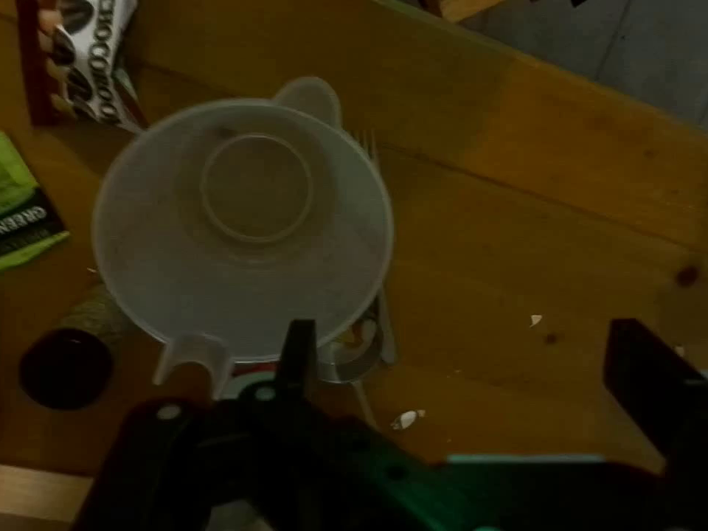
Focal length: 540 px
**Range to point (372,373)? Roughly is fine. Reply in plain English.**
It's about 430 millimetres away.

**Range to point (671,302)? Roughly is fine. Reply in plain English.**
It's about 443 millimetres away.

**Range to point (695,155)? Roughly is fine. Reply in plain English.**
It's about 403 millimetres away.

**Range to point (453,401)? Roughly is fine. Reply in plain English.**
It's about 448 millimetres away.

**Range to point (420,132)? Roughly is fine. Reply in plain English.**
It's about 370 millimetres away.

